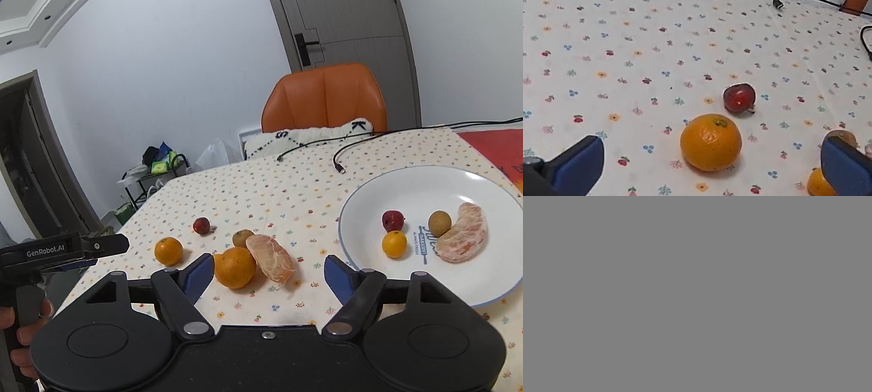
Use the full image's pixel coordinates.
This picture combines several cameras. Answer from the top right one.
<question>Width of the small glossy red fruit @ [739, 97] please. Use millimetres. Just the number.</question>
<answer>26</answer>
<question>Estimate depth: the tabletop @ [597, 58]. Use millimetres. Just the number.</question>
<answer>311</answer>
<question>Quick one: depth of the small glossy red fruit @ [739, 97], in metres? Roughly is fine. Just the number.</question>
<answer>0.29</answer>
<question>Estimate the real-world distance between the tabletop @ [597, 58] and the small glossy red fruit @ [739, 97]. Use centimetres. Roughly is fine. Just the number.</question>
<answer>12</answer>
